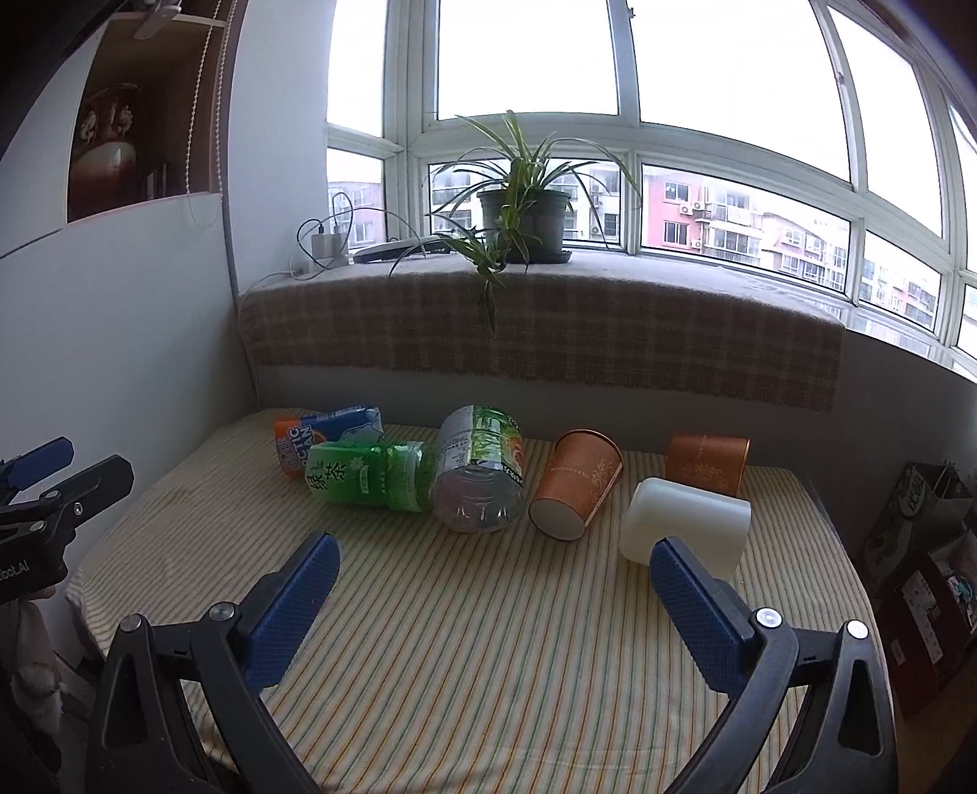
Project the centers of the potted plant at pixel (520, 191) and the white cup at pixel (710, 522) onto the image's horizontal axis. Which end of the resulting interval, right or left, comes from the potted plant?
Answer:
Left
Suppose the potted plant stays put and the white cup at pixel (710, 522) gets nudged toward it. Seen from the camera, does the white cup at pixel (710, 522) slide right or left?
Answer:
Left
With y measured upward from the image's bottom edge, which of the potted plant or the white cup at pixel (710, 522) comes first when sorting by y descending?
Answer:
The potted plant
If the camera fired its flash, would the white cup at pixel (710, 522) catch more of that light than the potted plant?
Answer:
Yes
